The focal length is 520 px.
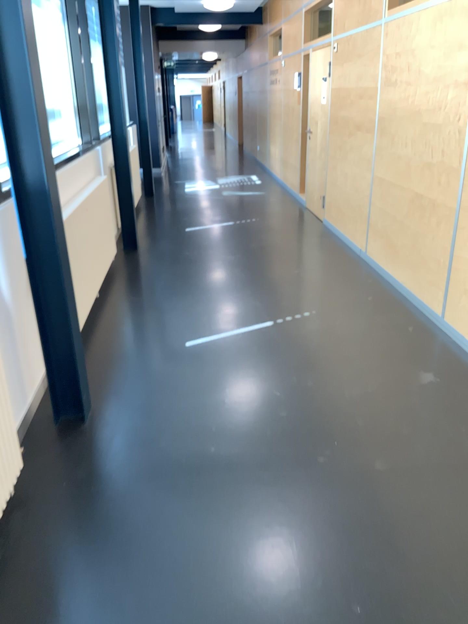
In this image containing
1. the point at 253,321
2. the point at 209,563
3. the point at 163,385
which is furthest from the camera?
the point at 253,321

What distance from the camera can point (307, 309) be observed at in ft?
13.3

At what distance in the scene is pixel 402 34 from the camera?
393 centimetres

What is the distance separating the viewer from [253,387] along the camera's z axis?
2.96 m

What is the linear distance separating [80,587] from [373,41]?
4.59m

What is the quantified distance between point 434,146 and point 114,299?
2650mm

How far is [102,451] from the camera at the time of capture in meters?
2.44

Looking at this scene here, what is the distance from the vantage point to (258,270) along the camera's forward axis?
499 centimetres

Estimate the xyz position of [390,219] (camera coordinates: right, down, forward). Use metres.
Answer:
(1.32, -0.72, 4.38)

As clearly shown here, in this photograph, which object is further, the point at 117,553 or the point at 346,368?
the point at 346,368

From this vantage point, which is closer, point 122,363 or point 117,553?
point 117,553

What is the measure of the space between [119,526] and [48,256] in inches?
46.3

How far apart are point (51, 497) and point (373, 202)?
369 cm

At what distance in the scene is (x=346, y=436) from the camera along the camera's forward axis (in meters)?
2.53

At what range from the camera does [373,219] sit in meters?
4.77

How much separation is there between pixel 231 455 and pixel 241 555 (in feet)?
1.88

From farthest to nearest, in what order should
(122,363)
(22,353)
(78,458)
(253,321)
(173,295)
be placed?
(173,295)
(253,321)
(122,363)
(22,353)
(78,458)

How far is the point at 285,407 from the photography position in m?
2.77

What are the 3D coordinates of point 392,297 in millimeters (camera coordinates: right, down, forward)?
(1305, -64, 4281)

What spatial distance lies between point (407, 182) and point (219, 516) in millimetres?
2954

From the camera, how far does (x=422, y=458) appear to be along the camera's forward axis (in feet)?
7.75

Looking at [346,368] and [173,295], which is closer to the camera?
[346,368]

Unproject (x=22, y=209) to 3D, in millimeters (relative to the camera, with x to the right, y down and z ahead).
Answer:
(-928, -420, 2301)
